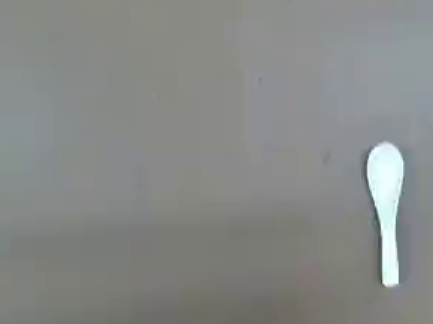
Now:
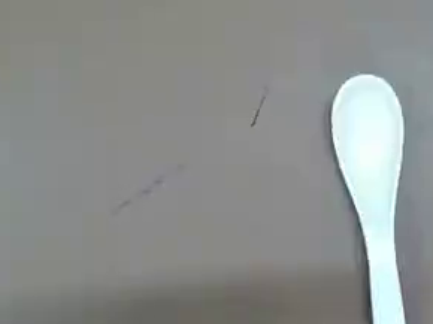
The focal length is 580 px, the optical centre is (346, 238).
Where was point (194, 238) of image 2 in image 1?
[291, 220]
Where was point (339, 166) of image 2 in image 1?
[368, 186]
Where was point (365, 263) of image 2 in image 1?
[378, 237]
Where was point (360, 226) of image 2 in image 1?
[377, 218]
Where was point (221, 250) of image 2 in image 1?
[305, 226]
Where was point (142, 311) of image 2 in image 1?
[262, 256]
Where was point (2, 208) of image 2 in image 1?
[190, 199]
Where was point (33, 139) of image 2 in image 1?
[208, 164]
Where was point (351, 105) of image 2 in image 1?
[378, 157]
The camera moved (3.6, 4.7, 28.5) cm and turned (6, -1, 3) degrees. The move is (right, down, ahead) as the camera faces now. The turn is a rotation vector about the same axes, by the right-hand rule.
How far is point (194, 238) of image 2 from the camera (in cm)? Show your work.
Same point in image 1: (291, 220)
Lens distortion: small
Without the rotation = (291, 220) rotated by (-6, 1, -3) degrees = (302, 283)
Shift in x = 302 − 194 = 108 px
Pixels from centre = 302 − 346 = -44 px
Depth = (focal length × move right − pixels from centre × move ahead) / shift = (580 × 3.6 − (-44) × 28.5) / 108 = (2088 − (-1254)) / 108 = 3342 / 108 = 30.9 cm
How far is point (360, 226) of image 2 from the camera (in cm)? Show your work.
Same point in image 1: (377, 218)
Lens distortion: small
Without the rotation = (377, 218) rotated by (-6, 1, -3) degrees = (388, 277)
Shift in y = 277 − 226 = 51 px
Pixels from centre = 277 − 238 = 39 px
Depth = (focal length × move down − pixels from centre × move ahead) / shift = (580 × 4.7 − 39 × 28.5) / 51 = (2726 − 1111.5) / 51 = 1614.5 / 51 = 31.7 cm
